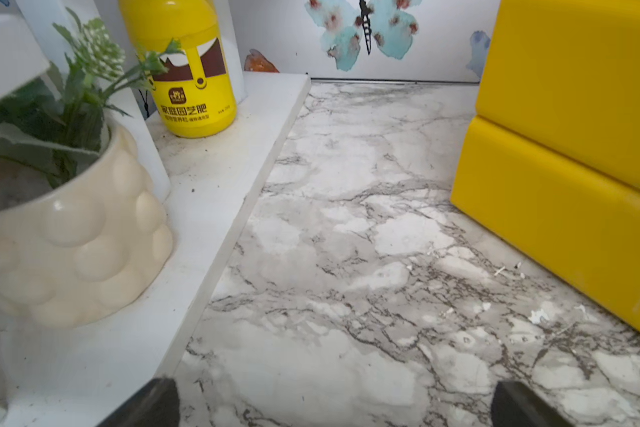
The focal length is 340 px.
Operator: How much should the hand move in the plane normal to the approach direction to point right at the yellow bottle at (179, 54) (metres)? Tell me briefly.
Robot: You'd move 0.127 m left and 0.066 m up.
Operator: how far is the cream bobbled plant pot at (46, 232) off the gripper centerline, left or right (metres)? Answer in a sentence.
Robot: Taken left-right from the claw, the cream bobbled plant pot at (46, 232) is located 0.132 m left.
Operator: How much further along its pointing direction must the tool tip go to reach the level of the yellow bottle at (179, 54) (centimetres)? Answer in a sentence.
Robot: In the pointing direction, the distance still to close between the jaws and the yellow bottle at (179, 54) is 23.9 cm.
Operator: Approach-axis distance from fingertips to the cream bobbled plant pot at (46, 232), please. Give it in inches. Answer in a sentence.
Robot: Along the tool axis, the cream bobbled plant pot at (46, 232) sits beyond the tool tip by 2.8 in.
